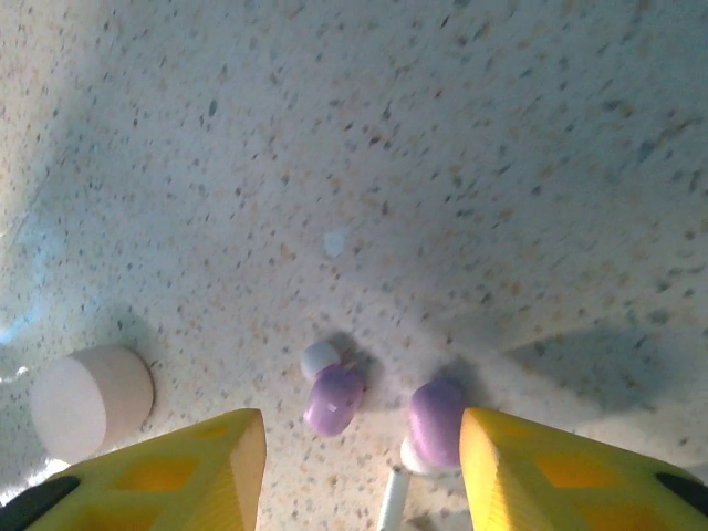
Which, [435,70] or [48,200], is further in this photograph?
[48,200]

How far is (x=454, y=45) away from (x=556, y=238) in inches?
2.08

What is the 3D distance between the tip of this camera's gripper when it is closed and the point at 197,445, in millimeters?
35

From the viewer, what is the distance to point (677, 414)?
3.70 inches

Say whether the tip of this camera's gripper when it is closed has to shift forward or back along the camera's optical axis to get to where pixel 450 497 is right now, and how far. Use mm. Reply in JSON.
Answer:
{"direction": "forward", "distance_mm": 30}

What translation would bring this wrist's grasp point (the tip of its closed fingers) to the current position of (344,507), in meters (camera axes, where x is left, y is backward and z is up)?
(0.005, -0.049, -0.044)

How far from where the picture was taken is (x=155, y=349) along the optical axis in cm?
17.8

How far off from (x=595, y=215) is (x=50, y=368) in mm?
199

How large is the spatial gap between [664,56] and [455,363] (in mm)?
83

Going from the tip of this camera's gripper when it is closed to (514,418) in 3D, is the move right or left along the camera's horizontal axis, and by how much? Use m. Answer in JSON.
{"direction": "right", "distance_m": 0.030}

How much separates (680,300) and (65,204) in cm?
22.9

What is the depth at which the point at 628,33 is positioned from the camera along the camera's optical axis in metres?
0.09

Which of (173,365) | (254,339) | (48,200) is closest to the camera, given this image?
(254,339)

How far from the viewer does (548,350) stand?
10.5 centimetres

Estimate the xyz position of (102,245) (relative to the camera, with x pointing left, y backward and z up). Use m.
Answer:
(0.109, -0.185, 0.011)

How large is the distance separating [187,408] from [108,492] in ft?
0.40

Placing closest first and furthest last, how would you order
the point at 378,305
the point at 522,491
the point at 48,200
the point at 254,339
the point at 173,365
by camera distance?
the point at 522,491
the point at 378,305
the point at 254,339
the point at 173,365
the point at 48,200

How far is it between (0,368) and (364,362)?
243 mm

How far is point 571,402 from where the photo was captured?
0.342ft

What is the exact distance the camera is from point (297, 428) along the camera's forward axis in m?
0.15

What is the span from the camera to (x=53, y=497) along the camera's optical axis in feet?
0.19

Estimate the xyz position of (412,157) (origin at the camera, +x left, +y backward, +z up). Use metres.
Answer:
(-0.015, -0.114, 0.030)

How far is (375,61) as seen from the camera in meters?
0.12

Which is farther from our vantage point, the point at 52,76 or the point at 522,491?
the point at 52,76

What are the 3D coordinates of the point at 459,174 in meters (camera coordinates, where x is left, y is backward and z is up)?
(-0.026, -0.109, 0.024)

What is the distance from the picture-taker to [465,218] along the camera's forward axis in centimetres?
11.0
